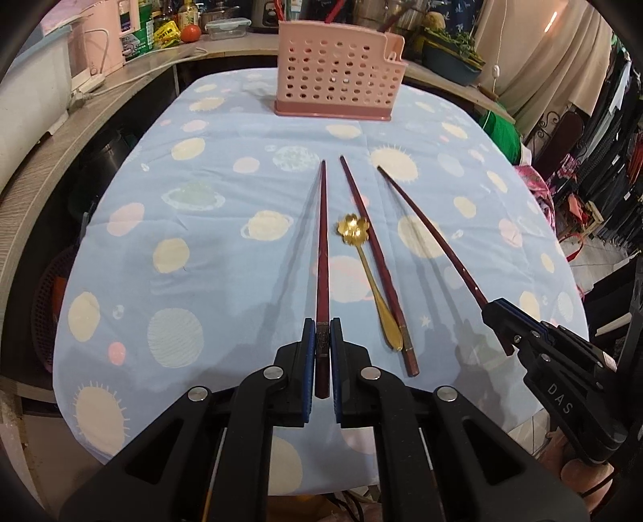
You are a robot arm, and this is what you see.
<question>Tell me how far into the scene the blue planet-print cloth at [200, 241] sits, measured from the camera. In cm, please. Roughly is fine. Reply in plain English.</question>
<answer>Along the camera's viewing axis, the blue planet-print cloth at [200, 241] is 19 centimeters out.</answer>
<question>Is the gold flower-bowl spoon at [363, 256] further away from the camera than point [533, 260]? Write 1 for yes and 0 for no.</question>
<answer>0</answer>
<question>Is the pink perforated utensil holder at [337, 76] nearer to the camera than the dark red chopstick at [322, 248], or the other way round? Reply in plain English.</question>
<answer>The nearer to the camera, of the dark red chopstick at [322, 248] and the pink perforated utensil holder at [337, 76], is the dark red chopstick.</answer>
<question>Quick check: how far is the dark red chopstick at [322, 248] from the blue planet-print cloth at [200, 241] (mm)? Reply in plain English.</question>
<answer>In the real scene, the dark red chopstick at [322, 248] and the blue planet-print cloth at [200, 241] are separated by 105 millimeters, point to point.</answer>
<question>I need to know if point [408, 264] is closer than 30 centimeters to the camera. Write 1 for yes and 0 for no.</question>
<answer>1</answer>
